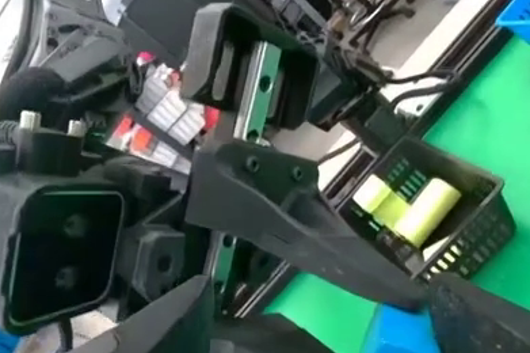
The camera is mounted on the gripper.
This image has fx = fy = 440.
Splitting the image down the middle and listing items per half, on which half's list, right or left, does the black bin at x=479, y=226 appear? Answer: Right
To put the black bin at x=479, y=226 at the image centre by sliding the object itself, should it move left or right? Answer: Left
